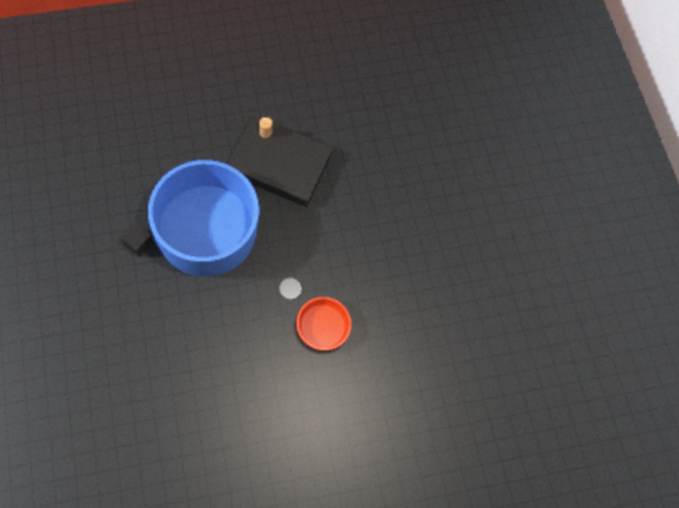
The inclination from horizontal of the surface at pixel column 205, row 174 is 88 deg.
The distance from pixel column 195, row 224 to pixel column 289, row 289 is 12.9cm.
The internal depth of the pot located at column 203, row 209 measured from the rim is 5.1cm.
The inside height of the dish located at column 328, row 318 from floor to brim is 1.2cm.
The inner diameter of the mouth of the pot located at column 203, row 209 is 10.9cm.
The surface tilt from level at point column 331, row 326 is 0 deg.
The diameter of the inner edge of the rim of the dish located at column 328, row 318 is 5.4cm.
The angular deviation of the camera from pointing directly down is 21 deg.
